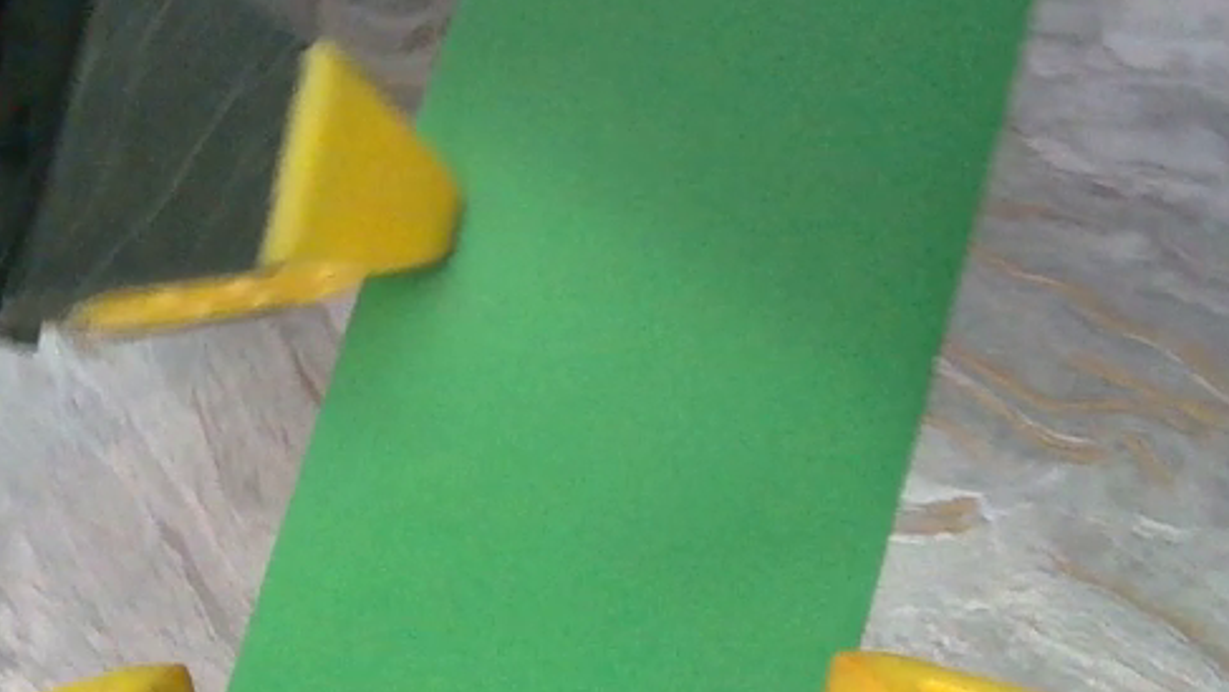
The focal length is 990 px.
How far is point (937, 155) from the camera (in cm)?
16.7
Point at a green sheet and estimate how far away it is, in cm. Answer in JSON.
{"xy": [579, 554], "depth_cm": 16.4}
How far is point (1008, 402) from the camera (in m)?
0.162
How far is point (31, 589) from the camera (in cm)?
27.8
